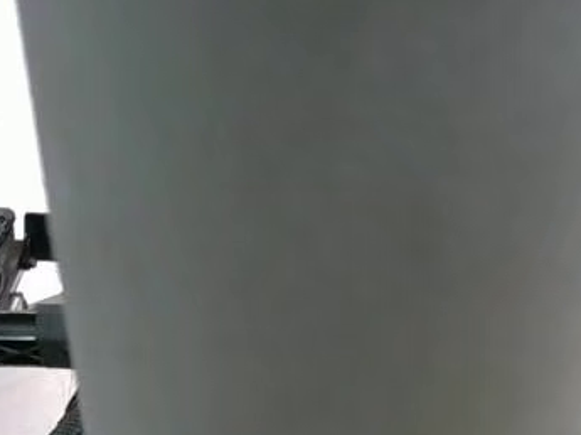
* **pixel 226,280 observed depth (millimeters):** 46
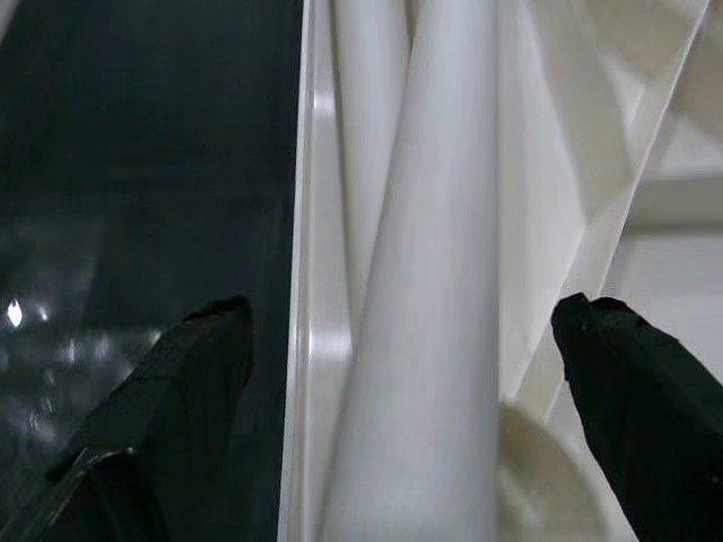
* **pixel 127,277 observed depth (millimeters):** 189
